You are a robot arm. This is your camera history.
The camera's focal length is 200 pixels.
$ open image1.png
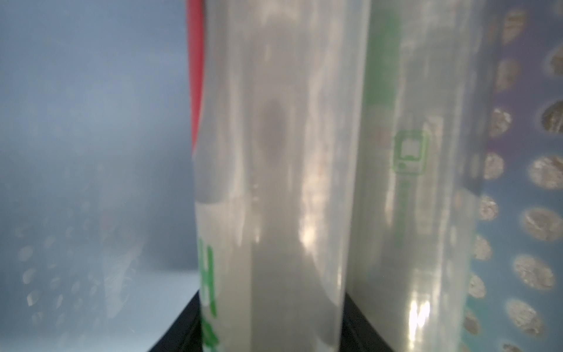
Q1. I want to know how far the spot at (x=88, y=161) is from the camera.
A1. Roughly 9.4 cm

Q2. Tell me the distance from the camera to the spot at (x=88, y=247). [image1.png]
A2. Roughly 10.0 cm

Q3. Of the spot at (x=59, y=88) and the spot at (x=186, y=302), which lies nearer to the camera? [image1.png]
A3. The spot at (x=59, y=88)

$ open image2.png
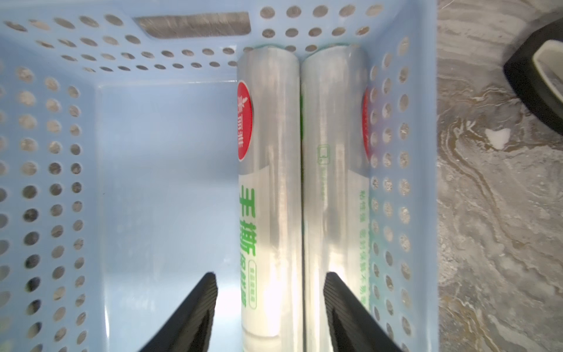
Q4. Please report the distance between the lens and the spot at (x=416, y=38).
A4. Roughly 10.1 cm

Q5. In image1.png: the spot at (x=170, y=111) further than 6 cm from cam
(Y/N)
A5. Y

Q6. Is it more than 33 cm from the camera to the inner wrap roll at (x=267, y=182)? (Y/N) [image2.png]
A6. N

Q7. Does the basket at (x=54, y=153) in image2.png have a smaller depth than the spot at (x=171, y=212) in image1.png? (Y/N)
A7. N

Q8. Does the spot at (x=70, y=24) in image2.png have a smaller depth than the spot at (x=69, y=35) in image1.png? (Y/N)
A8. N

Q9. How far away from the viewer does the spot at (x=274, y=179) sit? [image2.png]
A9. Roughly 13.6 cm

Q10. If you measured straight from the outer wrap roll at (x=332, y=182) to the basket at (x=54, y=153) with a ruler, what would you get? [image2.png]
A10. Roughly 20.8 cm

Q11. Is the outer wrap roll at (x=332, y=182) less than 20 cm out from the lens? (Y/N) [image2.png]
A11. Y

